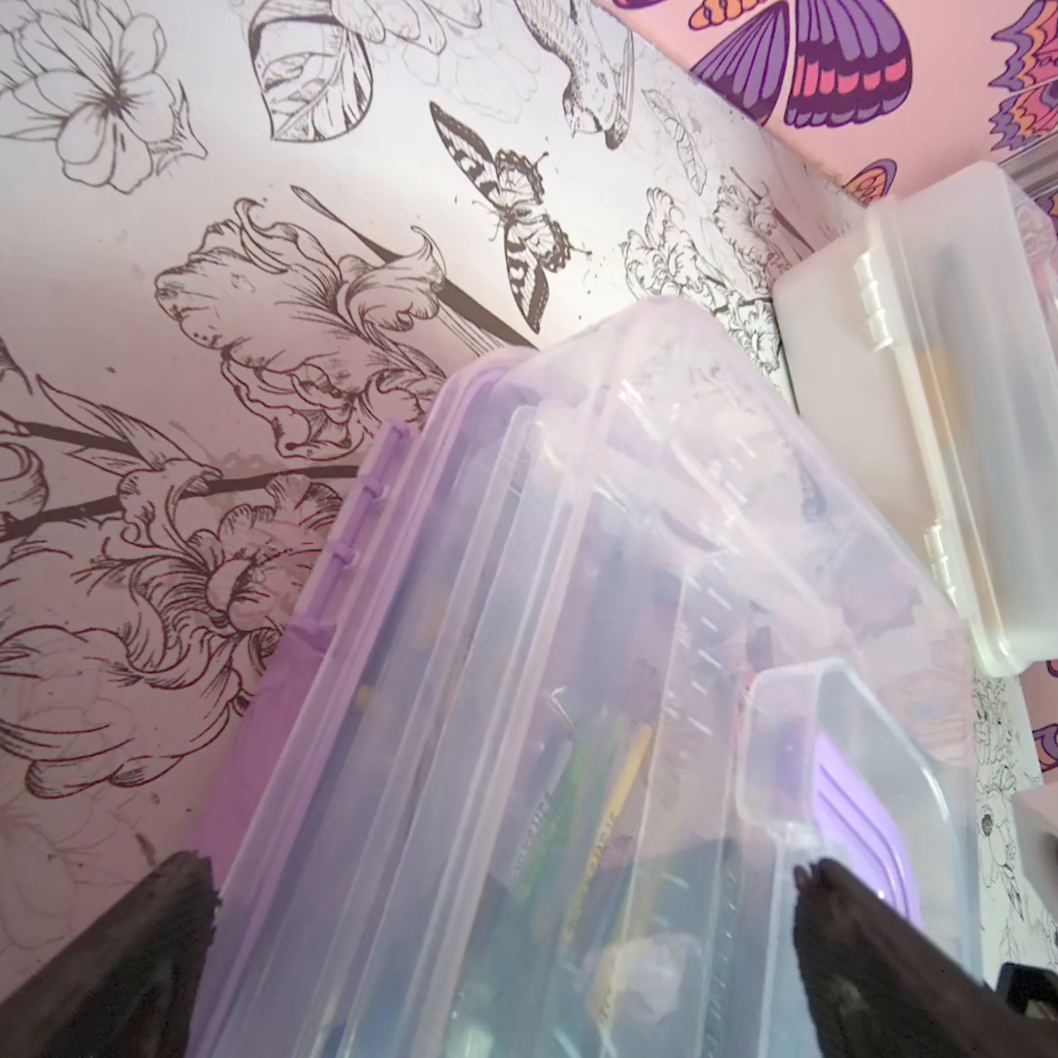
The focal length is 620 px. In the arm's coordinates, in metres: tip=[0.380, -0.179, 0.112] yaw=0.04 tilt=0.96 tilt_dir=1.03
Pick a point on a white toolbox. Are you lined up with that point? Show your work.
White toolbox: at (993, 431)
Where the gripper would land if lowered vertically: (282, 822)
Error right in the image ≈ 0.334 m
Error up in the image ≈ 0.169 m
Image right, in the arm's axes = (cos(yaw), sin(yaw)) = (cos(0.04), sin(0.04)) = (0.999, 0.040)
Image up, in the arm's axes = (-sin(yaw), cos(yaw)) = (-0.040, 0.999)
Move = error right · image right + error up · image up = 0.334 · (0.999, 0.040) + 0.169 · (-0.040, 0.999) = (0.327, 0.182) m
New position = tip + move = (0.380, -0.179) + (0.327, 0.182) = (0.707, 0.003) m
Distance to move = √(0.327² + 0.182²) = 0.374 m
Lined up (within 0.02 m)? 0.374 ≥ 0.02, so no
